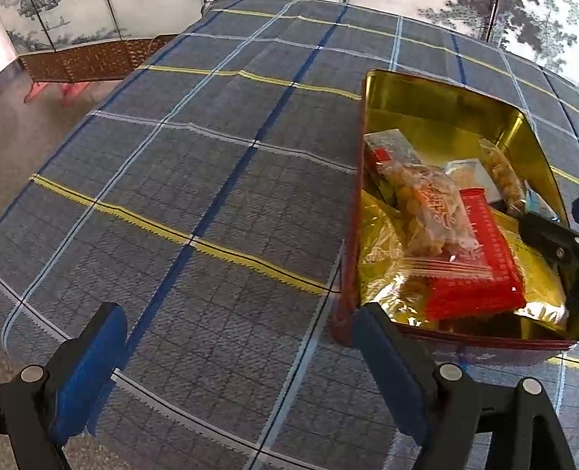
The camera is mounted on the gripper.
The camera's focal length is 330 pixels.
Could you estimate how far the spot at pixel <457, 335> is from the camera?
A: 411mm B: 241mm C: 142mm
-> C: 142mm
Which one is more in the foreground, the spot at pixel <414, 279> or the spot at pixel <302, 258>?
A: the spot at pixel <414, 279> B: the spot at pixel <302, 258>
-> A: the spot at pixel <414, 279>
Looking at this photo, is the spot at pixel <54, 17> or the spot at pixel <352, 302> farther from where the picture was taken?
A: the spot at pixel <54, 17> B: the spot at pixel <352, 302>
-> A: the spot at pixel <54, 17>
What's the range from the camera to the spot at pixel <407, 90>?
A: 273mm B: 543mm
-> A: 273mm
Find the distance between the spot at pixel <513, 283> and the camera.
A: 55mm B: 91mm C: 151mm D: 250mm
-> C: 151mm
Kindly provide the distance between the spot at pixel <414, 279> and the spot at pixel <54, 17>.
A: 3837mm B: 5594mm C: 2631mm D: 1805mm
-> D: 1805mm
